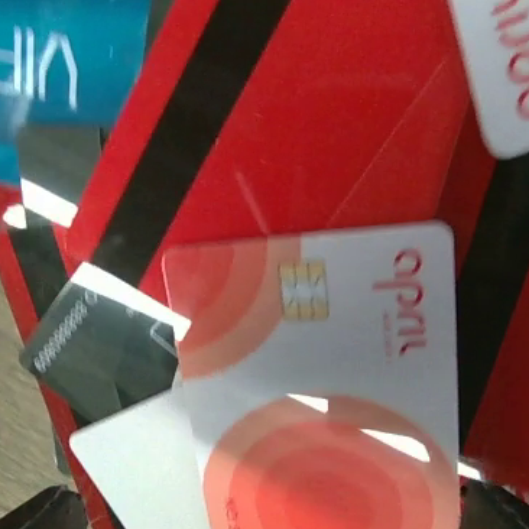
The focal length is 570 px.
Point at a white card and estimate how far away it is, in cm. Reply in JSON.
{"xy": [317, 350], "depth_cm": 11.1}
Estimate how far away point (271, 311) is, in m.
0.111
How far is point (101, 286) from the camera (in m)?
0.117
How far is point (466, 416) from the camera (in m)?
0.110
